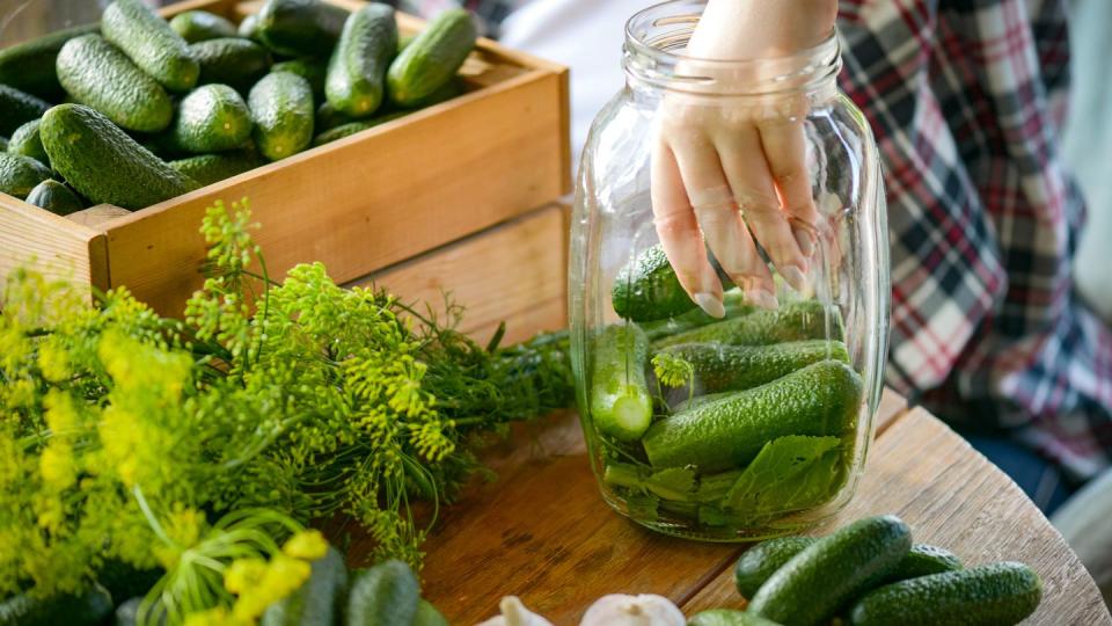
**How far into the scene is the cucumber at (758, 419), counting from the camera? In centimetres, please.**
It's roughly 88.5 centimetres from the lens.

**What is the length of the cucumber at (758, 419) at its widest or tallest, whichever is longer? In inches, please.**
Approximately 3.9 inches.

